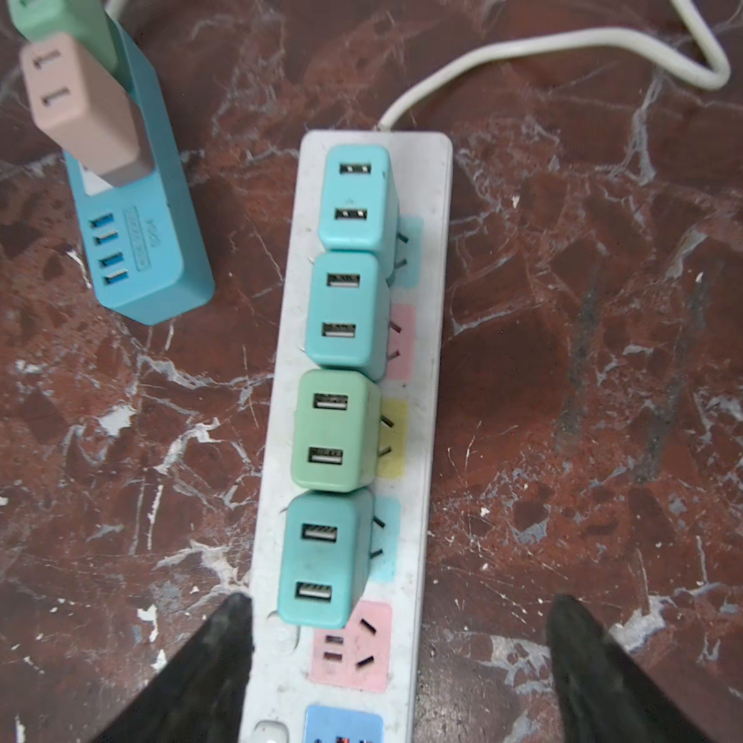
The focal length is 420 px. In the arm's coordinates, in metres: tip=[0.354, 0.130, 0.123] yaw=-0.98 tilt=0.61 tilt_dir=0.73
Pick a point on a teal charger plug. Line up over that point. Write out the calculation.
Teal charger plug: at (329, 522)
Where the gripper would land: (409, 525)
Offset right in the picture ≈ -0.025 m
Offset up in the picture ≈ 0.009 m
Picture right, in the arm's axes = (cos(yaw), sin(yaw)) = (cos(-0.98), sin(-0.98)) = (0.557, -0.830)
Picture up, in the arm's axes = (-sin(yaw), cos(yaw)) = (0.830, 0.557)
Move = offset right · picture right + offset up · picture up = -0.025 · (0.557, -0.830) + 0.009 · (0.830, 0.557) = (-0.006, 0.026) m
Goal = tip + move = (0.354, 0.130) + (-0.006, 0.026) = (0.348, 0.156) m
Distance to move = √((-0.006)² + 0.026²) = 0.027 m
Lined up before the move (within 0.02 m)? 0.027 ≥ 0.02, so no
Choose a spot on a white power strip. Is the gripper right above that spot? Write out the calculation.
White power strip: at (283, 692)
Where the gripper would land: (409, 525)
Offset right in the picture ≈ -0.055 m
Offset up in the picture ≈ -0.066 m
Picture right, in the arm's axes = (cos(yaw), sin(yaw)) = (cos(-0.98), sin(-0.98)) = (0.557, -0.830)
Picture up, in the arm's axes = (-sin(yaw), cos(yaw)) = (0.830, 0.557)
Move = offset right · picture right + offset up · picture up = -0.055 · (0.557, -0.830) + (-0.066) · (0.830, 0.557) = (-0.085, 0.009) m
Goal = tip + move = (0.354, 0.130) + (-0.085, 0.009) = (0.269, 0.139) m
Distance to move = √((-0.085)² + 0.009²) = 0.085 m
Lined up (within 0.02 m)? 0.085 ≥ 0.02, so no
